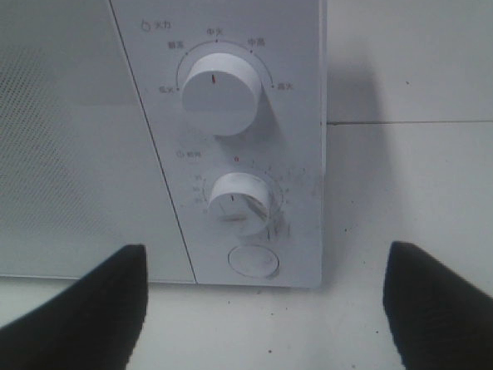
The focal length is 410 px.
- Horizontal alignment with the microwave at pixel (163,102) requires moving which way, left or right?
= left
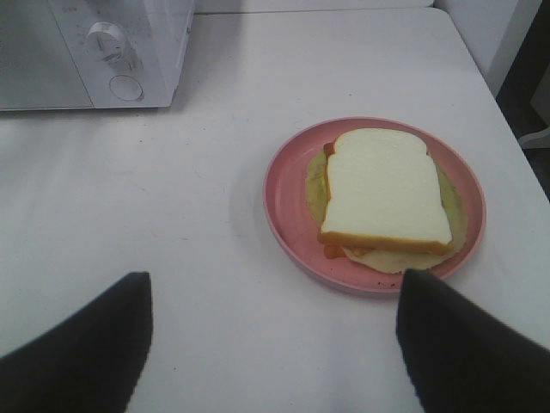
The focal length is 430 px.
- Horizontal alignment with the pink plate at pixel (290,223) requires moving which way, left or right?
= right
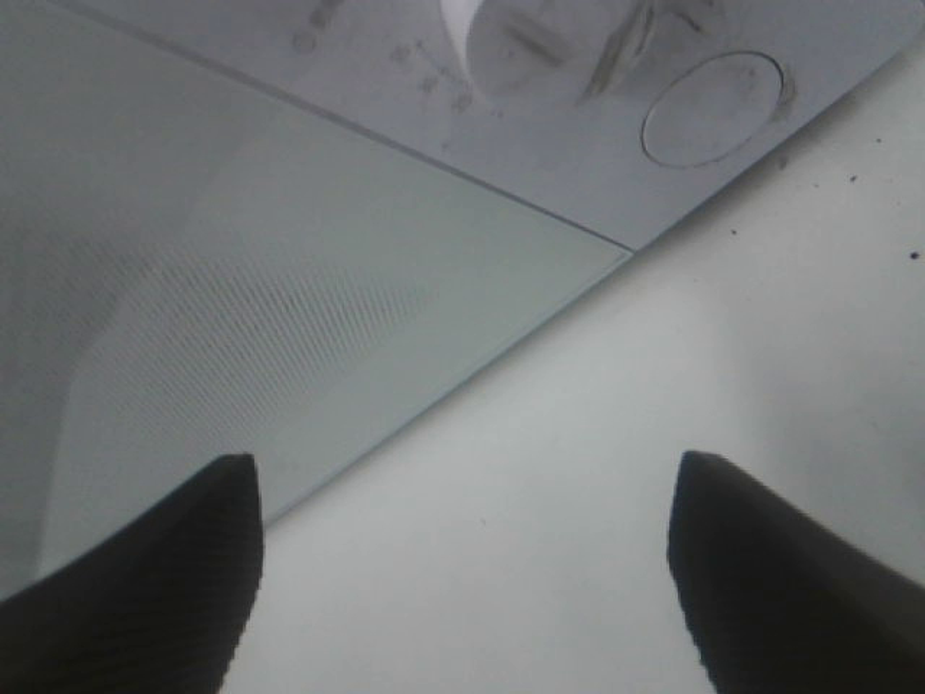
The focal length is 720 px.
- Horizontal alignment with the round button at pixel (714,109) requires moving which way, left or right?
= right
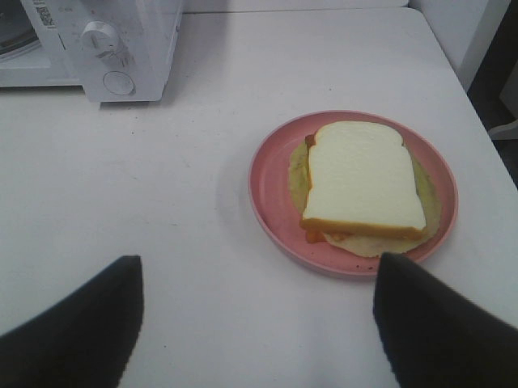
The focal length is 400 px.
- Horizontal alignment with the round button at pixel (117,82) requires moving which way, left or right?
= left
